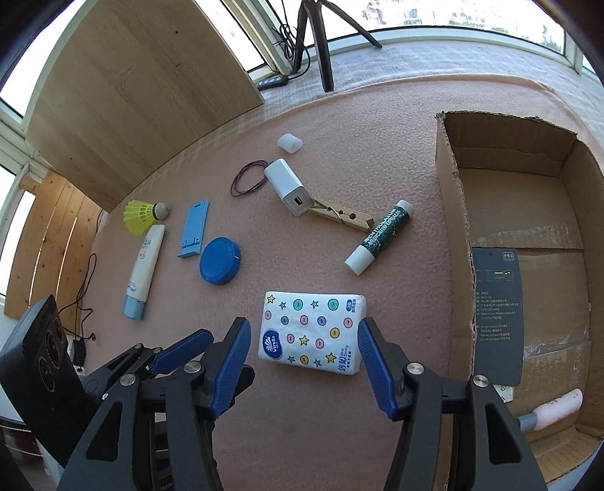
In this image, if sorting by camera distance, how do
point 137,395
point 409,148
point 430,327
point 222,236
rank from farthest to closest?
point 222,236, point 409,148, point 430,327, point 137,395

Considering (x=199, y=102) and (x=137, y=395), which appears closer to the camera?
(x=137, y=395)

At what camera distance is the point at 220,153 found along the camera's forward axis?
316mm

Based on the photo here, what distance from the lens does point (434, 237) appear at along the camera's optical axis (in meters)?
0.16

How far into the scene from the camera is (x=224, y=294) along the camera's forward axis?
227 mm

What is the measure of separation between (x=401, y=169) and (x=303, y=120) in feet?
0.51

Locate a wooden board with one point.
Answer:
[132,94]

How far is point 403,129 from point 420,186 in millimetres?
78

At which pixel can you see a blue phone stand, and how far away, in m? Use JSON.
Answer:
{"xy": [193, 229], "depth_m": 0.274}

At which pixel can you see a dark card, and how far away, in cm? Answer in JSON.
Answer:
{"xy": [498, 314], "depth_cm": 11.2}

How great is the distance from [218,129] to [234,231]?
25.2 centimetres

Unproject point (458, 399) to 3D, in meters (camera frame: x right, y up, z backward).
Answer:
(0.056, -0.050, -0.060)

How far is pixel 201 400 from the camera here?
2.49 inches

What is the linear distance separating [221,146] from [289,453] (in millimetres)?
406

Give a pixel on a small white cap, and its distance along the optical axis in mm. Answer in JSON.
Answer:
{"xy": [289, 142], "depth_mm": 246}

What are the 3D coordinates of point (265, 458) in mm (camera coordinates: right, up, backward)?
(-34, -179, -156)

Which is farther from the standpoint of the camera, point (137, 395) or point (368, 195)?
point (368, 195)

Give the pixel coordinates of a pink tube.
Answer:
(555, 410)

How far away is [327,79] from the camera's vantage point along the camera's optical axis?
261 mm

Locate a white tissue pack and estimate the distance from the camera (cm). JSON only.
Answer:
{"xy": [312, 332], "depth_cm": 15.1}

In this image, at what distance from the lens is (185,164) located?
361mm

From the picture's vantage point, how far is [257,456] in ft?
0.52

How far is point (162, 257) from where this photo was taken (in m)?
0.29
